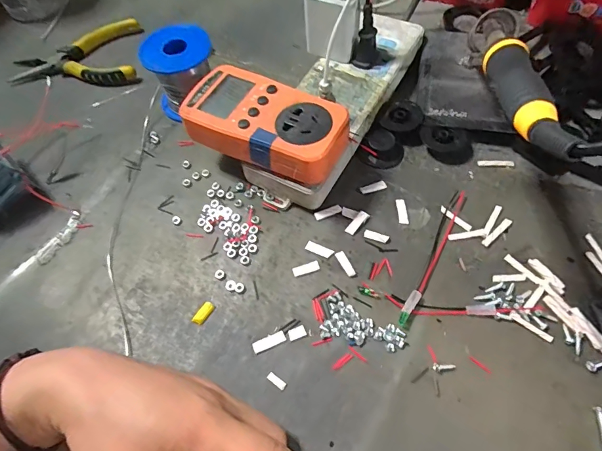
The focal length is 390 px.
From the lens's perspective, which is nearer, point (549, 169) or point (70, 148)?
point (549, 169)

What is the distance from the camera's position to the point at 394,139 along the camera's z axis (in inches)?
13.84

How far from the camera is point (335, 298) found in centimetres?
28.9

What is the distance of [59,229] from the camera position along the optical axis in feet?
1.14

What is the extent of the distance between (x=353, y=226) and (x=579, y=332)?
6.65 inches

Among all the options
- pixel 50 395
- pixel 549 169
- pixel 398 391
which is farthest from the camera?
pixel 549 169

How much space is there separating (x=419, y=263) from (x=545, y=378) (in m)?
0.11

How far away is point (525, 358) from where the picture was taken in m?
0.27

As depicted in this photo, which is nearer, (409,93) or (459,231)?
(459,231)

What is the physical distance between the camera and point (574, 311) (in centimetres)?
27.5

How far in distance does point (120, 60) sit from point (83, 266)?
30.3cm

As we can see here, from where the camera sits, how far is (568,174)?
13.39 inches

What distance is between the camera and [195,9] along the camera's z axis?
1.634 feet

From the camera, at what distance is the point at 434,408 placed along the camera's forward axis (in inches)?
9.91

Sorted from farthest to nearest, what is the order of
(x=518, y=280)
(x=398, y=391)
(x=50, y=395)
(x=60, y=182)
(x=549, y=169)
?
(x=60, y=182) > (x=549, y=169) > (x=518, y=280) > (x=398, y=391) > (x=50, y=395)

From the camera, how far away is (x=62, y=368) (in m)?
0.20

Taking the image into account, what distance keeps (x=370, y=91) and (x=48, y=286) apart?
328 mm

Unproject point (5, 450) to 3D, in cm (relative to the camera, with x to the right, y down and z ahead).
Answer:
(-15.7, 11.9, 20.5)

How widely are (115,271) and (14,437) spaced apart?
137 millimetres

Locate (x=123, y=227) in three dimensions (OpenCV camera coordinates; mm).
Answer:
(-157, 1, 344)

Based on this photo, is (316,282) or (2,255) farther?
(2,255)

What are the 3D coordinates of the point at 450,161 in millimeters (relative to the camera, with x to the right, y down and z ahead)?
(132, -57, 349)

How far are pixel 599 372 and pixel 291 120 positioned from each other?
27.0 centimetres
